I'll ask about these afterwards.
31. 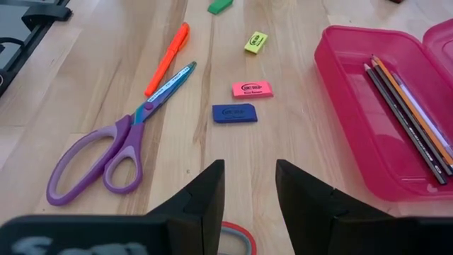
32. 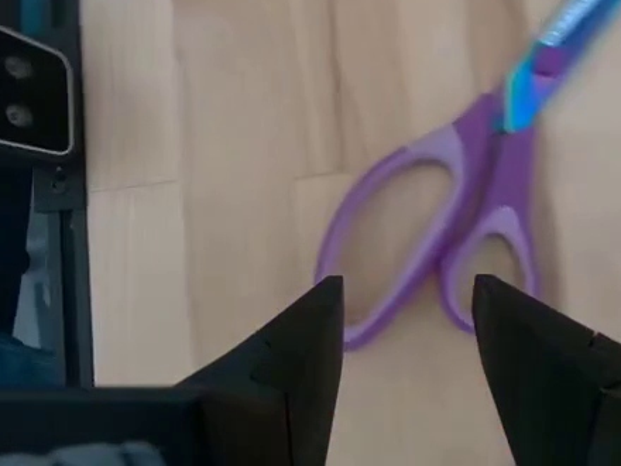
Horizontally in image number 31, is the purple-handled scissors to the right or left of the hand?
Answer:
left
